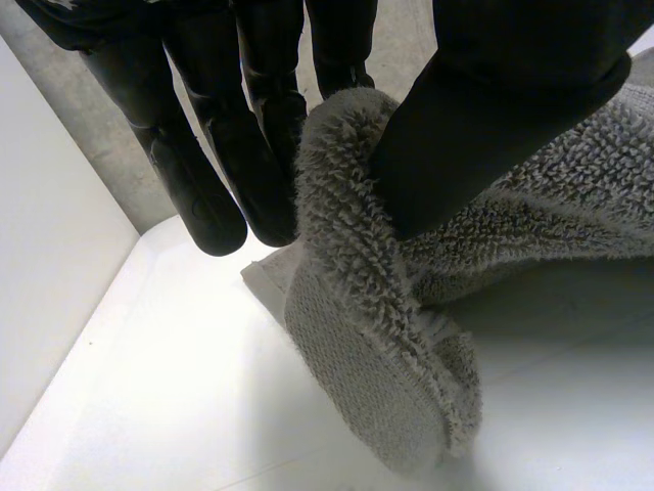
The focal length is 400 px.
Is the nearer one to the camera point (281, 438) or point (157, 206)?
point (281, 438)

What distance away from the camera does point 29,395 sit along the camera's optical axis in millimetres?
348

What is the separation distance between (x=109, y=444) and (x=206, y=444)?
84mm

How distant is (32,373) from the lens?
360 millimetres

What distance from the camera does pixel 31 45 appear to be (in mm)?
554

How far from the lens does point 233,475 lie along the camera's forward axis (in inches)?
8.09

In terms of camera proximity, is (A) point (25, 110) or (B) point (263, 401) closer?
(B) point (263, 401)

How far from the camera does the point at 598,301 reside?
8.28 inches

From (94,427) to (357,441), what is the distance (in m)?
0.207

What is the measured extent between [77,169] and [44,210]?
0.129 meters

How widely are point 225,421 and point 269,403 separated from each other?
0.096 ft

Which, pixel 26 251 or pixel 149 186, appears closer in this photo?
pixel 26 251

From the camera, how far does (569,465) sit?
0.505 ft

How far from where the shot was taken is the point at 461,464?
16.9 cm

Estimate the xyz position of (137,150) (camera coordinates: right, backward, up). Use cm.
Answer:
(-30.4, -63.7, 15.7)

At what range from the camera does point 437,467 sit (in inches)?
6.73

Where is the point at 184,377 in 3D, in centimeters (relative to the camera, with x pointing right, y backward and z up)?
(-10.5, -29.3, -9.5)

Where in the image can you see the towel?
(378, 349)
